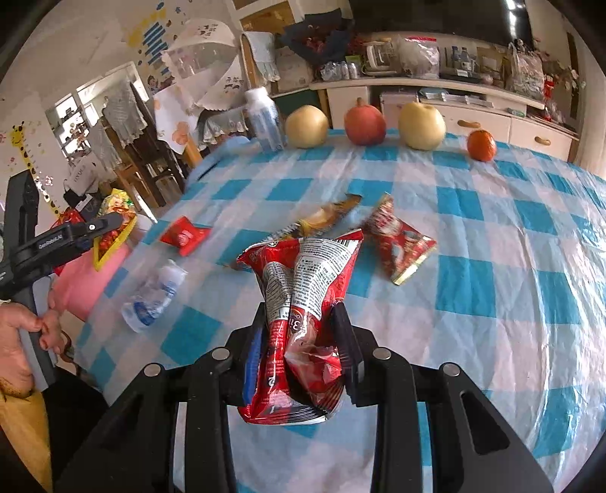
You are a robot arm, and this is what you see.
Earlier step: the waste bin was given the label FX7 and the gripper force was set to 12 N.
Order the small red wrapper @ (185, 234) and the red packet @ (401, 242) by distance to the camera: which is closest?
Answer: red packet
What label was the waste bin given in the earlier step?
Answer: The waste bin was given the label FX7.
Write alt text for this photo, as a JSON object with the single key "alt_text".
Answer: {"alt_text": "A black gripper holds a crumpled red packet above a table with fruit, bottles and other wrappers on it."}
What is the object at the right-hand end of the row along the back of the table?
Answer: It is a small, round orange fruit.
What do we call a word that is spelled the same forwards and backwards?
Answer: A word that reads the same in both directions is called a palindrome.
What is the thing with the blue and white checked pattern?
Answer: It is a tablecloth covering the table.
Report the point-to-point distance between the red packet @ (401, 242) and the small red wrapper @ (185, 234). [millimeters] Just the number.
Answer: 247
